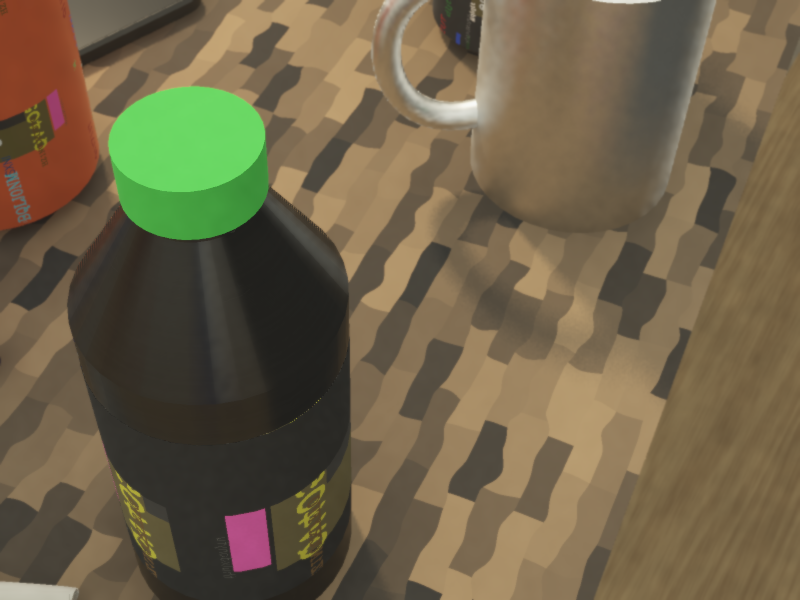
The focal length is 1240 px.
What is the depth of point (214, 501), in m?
0.28
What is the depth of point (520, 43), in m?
0.38
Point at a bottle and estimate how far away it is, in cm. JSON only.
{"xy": [217, 358], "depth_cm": 25.1}
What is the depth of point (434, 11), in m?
0.49
